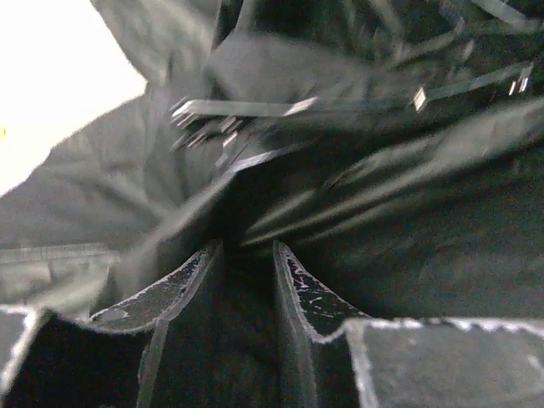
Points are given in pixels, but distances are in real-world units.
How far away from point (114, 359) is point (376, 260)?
150 mm

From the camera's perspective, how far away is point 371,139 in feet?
0.573

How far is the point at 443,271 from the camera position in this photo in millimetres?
180

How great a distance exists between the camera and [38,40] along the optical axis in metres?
0.390

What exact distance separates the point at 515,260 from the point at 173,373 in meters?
0.174

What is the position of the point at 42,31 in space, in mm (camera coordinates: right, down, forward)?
(-247, -187, 387)

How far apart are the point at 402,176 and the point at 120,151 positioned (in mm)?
165

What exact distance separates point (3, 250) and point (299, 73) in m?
0.184

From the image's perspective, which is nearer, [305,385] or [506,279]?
[305,385]

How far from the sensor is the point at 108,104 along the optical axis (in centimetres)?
37.6

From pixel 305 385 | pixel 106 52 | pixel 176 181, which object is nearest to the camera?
pixel 305 385

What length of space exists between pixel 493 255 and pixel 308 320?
0.481ft

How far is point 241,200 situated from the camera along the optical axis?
159 mm

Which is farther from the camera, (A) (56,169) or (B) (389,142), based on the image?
(A) (56,169)

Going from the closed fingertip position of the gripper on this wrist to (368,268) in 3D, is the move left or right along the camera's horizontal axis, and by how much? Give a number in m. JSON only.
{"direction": "right", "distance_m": 0.056}

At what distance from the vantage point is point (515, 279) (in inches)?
6.87

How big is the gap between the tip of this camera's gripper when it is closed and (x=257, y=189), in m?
0.027

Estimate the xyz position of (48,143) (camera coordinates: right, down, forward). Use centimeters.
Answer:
(-24.8, -6.7, 39.8)

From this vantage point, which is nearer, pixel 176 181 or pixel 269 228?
pixel 269 228

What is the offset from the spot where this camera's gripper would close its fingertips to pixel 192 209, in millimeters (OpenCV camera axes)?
(-23, -16, 4)

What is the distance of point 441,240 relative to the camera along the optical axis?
0.182m

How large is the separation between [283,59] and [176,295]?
0.154 meters

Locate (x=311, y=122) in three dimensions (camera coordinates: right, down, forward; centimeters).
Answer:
(1.8, -3.7, 16.8)

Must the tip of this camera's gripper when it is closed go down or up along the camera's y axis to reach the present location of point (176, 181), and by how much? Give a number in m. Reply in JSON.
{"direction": "up", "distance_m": 0.031}

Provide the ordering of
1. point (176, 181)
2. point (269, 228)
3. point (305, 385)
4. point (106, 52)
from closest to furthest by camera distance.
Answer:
point (305, 385) < point (269, 228) < point (176, 181) < point (106, 52)

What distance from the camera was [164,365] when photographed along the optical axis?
2.47 inches

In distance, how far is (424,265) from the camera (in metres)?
0.180
